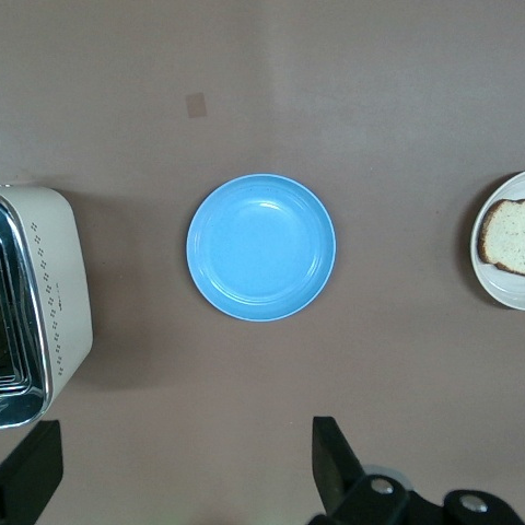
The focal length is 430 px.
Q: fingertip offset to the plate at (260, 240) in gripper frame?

0.069 meters right, then 0.062 meters up, then 0.420 meters forward.

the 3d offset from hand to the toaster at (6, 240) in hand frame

0.188 meters left, then 0.067 meters up, then 0.239 meters forward.

